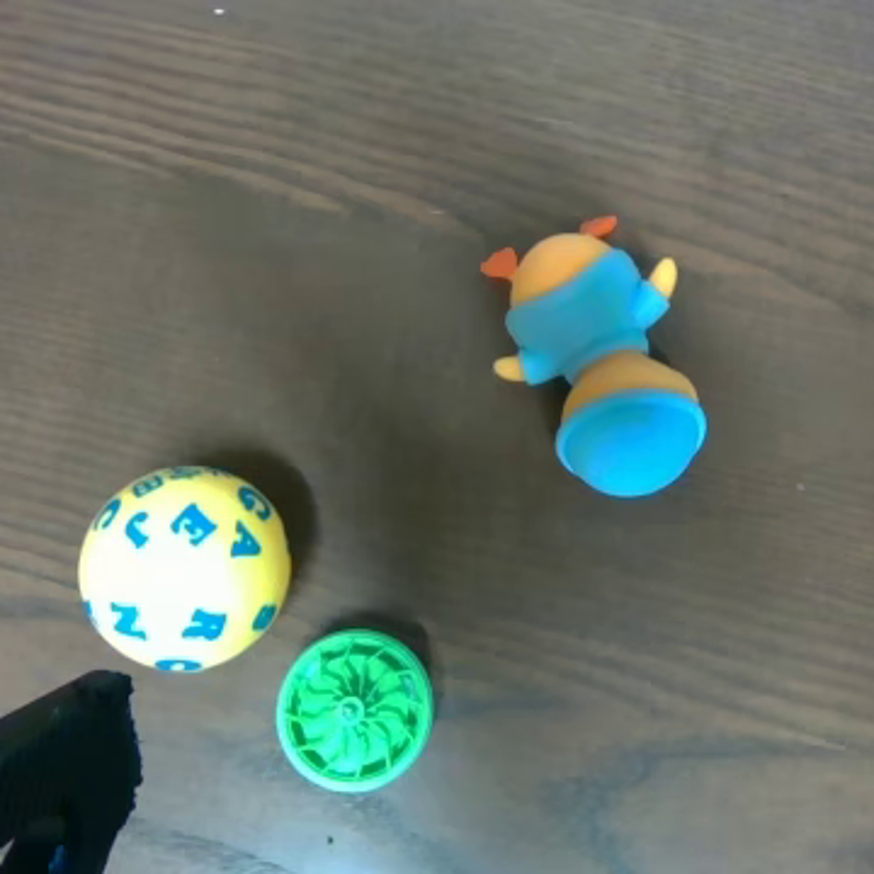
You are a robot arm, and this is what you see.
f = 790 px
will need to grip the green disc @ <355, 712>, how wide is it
about 5.1 centimetres

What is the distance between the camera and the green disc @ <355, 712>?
about 25.8 centimetres

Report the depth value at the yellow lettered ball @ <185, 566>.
about 23.4 centimetres

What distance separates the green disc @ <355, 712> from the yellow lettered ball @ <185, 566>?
about 7.3 centimetres

